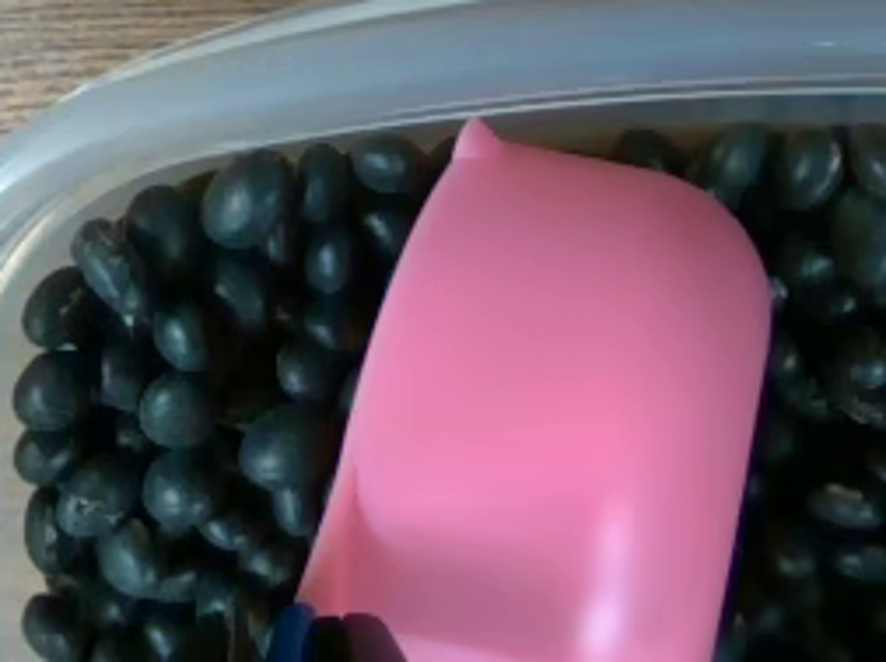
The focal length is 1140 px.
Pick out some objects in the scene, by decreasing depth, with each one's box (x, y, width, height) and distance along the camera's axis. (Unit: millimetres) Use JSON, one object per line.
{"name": "black bean", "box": [609, 130, 74, 45], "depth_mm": 142}
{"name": "black bean", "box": [56, 452, 88, 87], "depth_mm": 141}
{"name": "black bean", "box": [298, 144, 52, 80], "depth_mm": 140}
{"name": "black bean", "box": [200, 151, 98, 98], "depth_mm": 139}
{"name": "black bean", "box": [137, 371, 77, 77], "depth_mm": 139}

